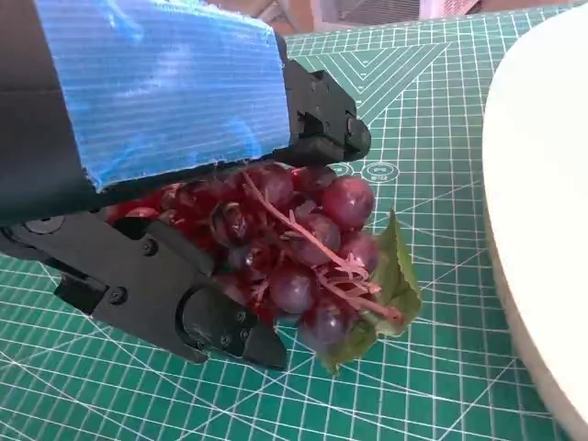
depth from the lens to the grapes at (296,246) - 12cm
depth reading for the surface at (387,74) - 26cm
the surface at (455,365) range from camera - 14cm
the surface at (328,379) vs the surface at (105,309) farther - The surface at (328,379)
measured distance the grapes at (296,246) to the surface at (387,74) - 20cm
